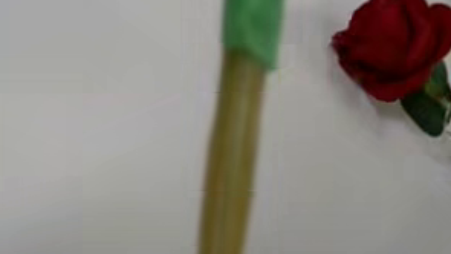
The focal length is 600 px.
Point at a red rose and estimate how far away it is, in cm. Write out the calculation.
Location: (389, 46)
Opposite edges: (359, 83), (427, 4)
Size in pixels = √((427 - 359)² + (83 - 4)²) = 104 px
Real size ≈ 7.7 cm
Depth = focal length · real size / size in pixels = 600 · 7.7 / 104 = 44.4 cm
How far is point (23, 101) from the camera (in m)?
0.314
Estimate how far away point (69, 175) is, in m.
0.309
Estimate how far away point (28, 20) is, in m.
0.340
